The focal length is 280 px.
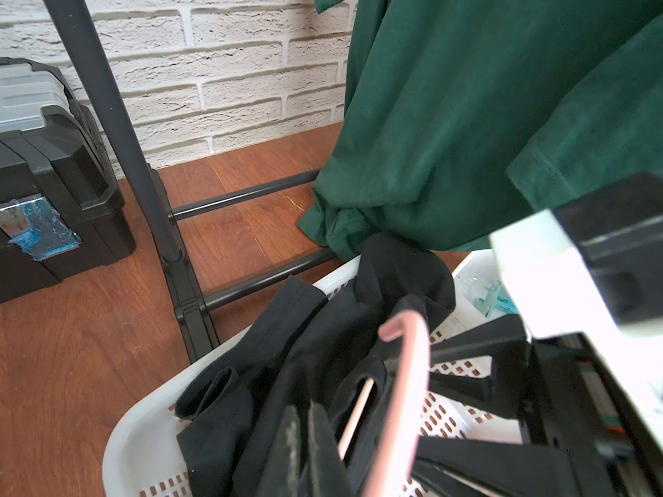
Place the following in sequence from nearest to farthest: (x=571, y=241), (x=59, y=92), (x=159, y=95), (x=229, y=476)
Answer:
1. (x=571, y=241)
2. (x=229, y=476)
3. (x=59, y=92)
4. (x=159, y=95)

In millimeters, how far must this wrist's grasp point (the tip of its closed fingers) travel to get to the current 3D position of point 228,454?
185

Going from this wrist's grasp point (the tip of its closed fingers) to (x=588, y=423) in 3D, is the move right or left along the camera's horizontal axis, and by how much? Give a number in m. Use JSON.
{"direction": "right", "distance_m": 0.106}

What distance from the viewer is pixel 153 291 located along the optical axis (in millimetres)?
368

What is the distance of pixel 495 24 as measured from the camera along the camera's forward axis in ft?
0.75

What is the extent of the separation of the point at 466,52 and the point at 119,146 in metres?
0.30

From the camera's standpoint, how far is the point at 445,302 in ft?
1.04

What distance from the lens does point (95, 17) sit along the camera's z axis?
1.130 ft

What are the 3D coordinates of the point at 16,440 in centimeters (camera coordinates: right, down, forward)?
(-32.8, 18.6, 25.3)

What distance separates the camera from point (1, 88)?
26.1 centimetres

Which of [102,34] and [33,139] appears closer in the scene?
[33,139]

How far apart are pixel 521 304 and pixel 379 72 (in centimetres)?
27.6

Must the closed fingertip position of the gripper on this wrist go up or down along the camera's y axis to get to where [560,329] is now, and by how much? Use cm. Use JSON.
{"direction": "up", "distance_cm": 2.2}

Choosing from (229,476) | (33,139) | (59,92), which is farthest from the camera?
(59,92)

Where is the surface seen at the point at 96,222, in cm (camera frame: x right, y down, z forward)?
(-27.6, -2.9, 30.2)

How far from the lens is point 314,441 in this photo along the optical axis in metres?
0.07

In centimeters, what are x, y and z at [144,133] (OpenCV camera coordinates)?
(-32.8, -18.9, 46.4)

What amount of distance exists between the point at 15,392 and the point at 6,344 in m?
0.06

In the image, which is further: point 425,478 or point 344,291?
point 344,291

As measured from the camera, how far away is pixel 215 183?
1.636 ft

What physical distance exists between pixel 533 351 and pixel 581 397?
0.02m

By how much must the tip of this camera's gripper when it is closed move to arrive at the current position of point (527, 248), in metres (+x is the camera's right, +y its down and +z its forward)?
(0.083, -0.053, 0.021)

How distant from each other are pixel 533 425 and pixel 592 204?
0.10 meters

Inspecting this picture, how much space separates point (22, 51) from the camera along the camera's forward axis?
1.056 ft

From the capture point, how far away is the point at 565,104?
207mm

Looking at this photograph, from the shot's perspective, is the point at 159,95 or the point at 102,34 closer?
the point at 102,34

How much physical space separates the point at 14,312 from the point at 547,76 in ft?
1.96
